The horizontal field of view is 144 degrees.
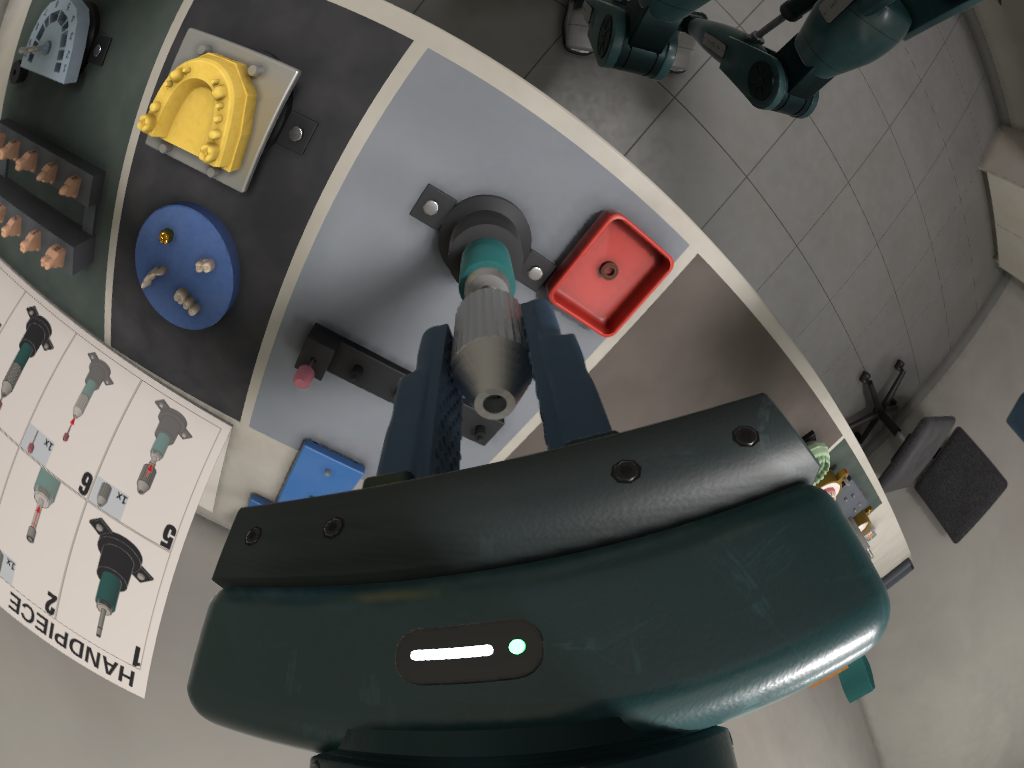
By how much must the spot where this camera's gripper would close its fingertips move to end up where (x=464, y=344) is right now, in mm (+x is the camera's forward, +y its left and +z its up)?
(-26, 7, -6)

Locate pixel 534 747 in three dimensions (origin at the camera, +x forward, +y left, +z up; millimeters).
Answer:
(29, -2, -36)

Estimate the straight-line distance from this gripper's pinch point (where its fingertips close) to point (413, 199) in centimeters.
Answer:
14.0

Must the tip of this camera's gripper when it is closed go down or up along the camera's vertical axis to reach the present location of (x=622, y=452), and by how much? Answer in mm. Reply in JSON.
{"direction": "down", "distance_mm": 29}

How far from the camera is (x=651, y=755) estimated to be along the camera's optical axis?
2.6cm

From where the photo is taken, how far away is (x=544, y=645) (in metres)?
0.04

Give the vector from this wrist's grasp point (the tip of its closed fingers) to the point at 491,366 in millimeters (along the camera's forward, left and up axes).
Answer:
(-33, -2, -13)

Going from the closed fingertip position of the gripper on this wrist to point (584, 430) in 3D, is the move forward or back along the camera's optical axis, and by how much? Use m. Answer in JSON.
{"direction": "back", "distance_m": 0.066}

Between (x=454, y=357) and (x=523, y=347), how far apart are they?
0.86 inches

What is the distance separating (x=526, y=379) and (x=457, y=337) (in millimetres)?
28

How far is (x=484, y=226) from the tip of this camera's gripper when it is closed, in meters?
0.09

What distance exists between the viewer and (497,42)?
73.9 centimetres

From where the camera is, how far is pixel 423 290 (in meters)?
0.27

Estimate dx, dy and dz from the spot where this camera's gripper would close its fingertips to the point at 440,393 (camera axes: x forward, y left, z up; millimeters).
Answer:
(-37, 12, -21)

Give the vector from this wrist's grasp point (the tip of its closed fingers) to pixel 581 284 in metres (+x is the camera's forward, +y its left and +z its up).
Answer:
(0.124, -0.056, 0.051)

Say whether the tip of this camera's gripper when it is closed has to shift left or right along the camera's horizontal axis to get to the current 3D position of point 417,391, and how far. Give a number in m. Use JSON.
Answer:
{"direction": "left", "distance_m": 0.019}

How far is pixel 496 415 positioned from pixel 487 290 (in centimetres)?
5.4

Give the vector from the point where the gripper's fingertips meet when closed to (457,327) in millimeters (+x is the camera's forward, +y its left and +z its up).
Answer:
(-9, 11, 2)

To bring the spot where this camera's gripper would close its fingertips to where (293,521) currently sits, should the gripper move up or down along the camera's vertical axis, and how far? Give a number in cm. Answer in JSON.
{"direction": "down", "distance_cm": 4.4}

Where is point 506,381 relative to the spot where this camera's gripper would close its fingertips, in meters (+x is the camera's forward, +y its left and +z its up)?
(-0.034, -0.006, -0.017)
